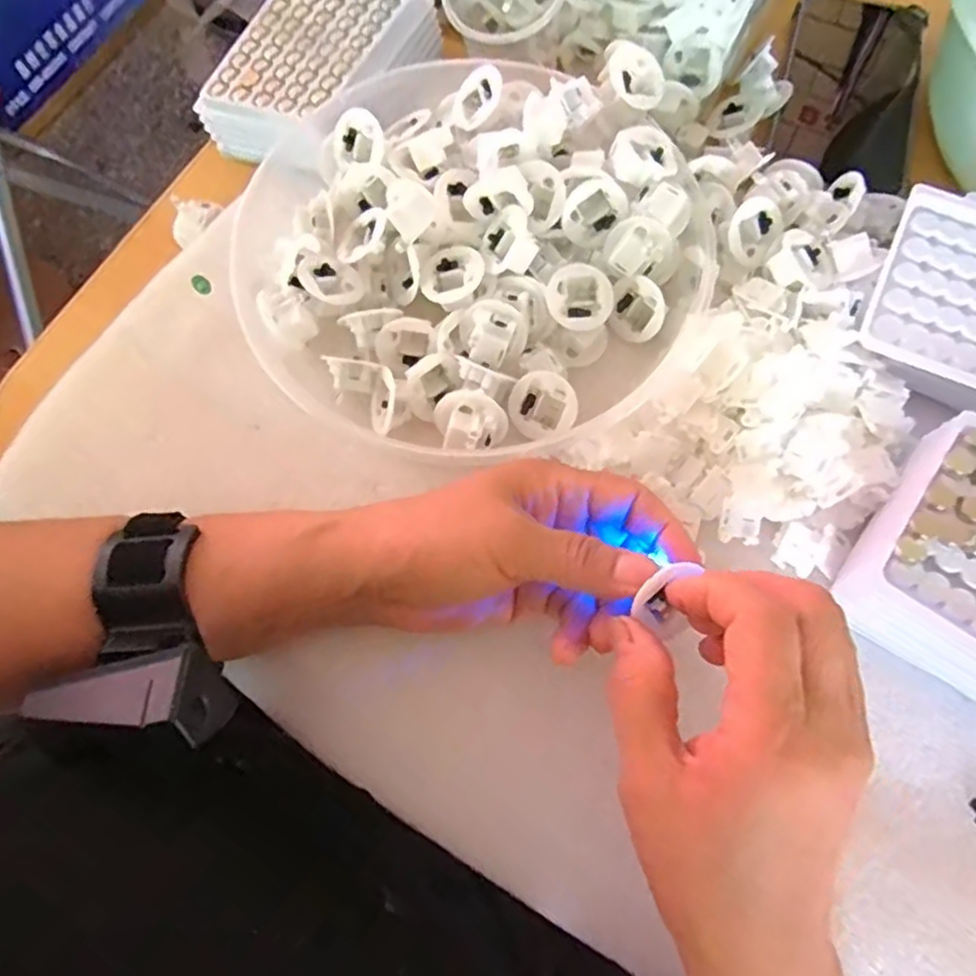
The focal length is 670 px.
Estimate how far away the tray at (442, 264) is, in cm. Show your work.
Edge pixels: (229, 261), (715, 261)
True size: about 24.4 cm
Apparent size = 715 - 229 = 486 px
Depth = focal length * true size / apparent size = 670 * 24.4 / 486 = 33.6 cm
